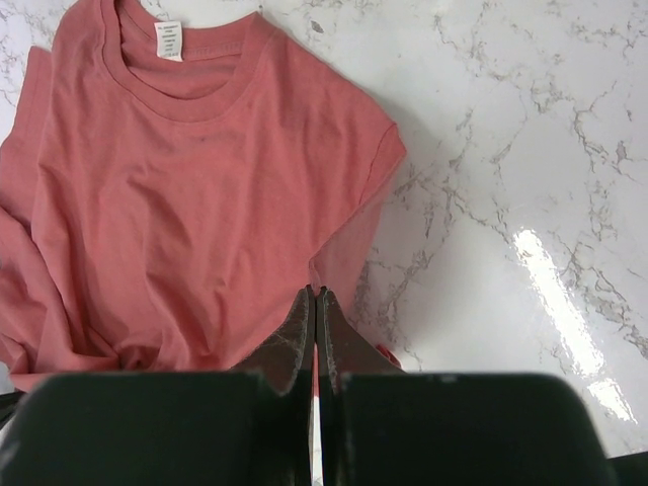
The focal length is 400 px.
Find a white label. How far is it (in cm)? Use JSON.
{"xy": [169, 30], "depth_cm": 35.9}
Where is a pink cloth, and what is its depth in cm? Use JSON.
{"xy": [176, 194], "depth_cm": 36.7}
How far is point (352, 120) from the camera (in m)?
0.299
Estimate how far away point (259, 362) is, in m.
0.082
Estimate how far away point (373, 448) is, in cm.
3.0
